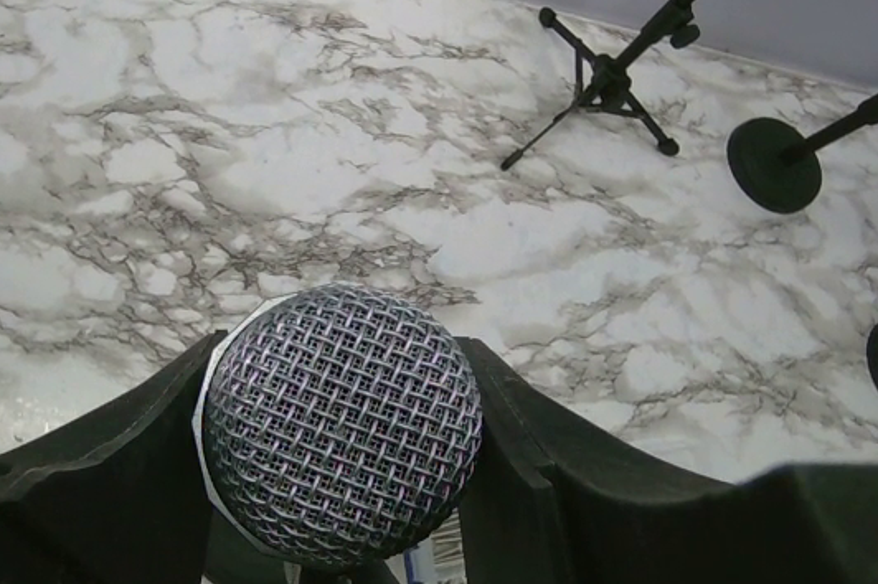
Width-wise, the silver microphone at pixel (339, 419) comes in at 5 centimeters.
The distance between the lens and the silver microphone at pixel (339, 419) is 11 centimeters.
